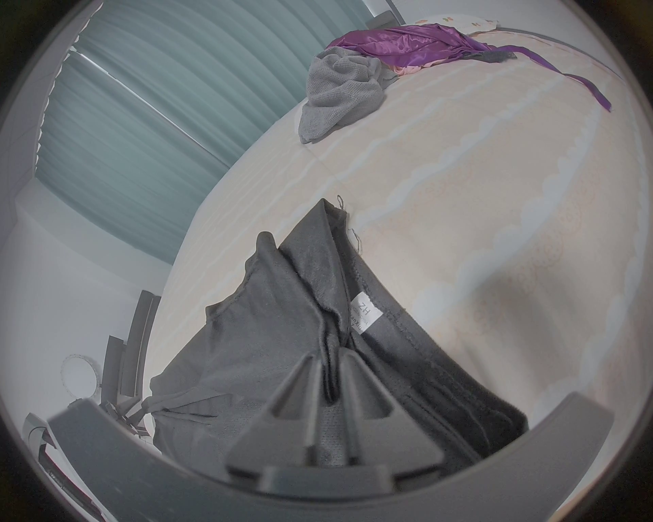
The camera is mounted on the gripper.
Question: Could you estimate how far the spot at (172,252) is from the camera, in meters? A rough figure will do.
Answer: 1.74 meters or so.

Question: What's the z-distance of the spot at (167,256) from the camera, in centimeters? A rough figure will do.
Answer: 175 centimeters.

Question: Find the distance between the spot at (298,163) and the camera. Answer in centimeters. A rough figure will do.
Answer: Its depth is about 26 centimeters.

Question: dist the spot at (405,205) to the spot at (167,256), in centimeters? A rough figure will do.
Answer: About 262 centimeters apart.

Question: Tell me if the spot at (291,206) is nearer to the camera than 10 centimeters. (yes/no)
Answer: no

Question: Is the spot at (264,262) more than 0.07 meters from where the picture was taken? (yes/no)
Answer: yes

